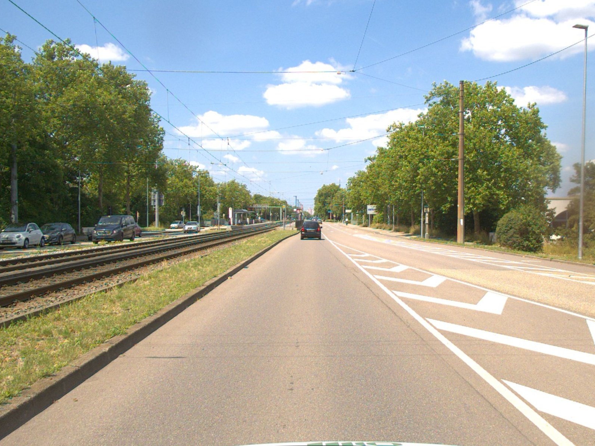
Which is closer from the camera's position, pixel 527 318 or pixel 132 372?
pixel 132 372

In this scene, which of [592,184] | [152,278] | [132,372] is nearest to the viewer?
[132,372]

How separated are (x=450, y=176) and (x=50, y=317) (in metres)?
49.1

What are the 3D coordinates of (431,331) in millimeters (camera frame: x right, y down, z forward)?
(1931, 1485, 8566)

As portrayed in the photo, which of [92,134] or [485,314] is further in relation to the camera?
[92,134]

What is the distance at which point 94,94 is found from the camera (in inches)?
2173

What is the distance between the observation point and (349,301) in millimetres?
11744

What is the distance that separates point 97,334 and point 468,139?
155 feet

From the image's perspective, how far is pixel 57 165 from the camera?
49.8 metres

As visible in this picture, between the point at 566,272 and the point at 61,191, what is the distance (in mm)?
45397

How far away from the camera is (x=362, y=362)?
662 cm

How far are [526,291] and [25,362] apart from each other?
11.2 m

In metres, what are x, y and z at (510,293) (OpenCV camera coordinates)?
(4.83, 1.53, 13.47)

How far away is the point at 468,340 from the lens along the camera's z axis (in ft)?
26.0

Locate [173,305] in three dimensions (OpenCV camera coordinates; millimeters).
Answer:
(-2039, 1290, 9964)

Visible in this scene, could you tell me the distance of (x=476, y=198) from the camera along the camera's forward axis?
49965mm

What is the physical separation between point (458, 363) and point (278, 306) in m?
4.83

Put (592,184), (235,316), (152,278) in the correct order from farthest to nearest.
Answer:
1. (592,184)
2. (152,278)
3. (235,316)

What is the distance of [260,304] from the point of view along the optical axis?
1114 cm

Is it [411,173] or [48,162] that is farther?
[411,173]

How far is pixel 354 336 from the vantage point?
8.18 metres

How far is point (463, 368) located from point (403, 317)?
3.31 metres

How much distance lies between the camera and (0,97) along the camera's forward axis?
4467cm
